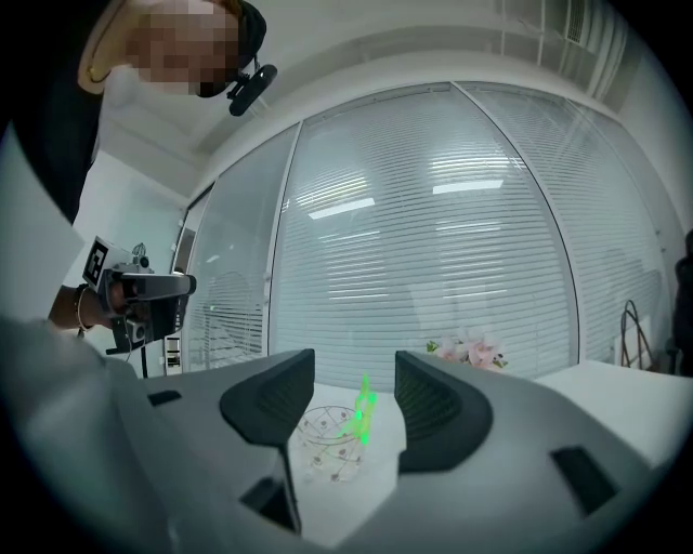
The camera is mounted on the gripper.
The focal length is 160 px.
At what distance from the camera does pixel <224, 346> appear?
Around 67.7 centimetres
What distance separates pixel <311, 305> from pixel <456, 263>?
Around 49.1 centimetres
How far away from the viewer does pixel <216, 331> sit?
Around 72.8 centimetres
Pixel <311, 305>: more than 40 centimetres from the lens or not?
Yes
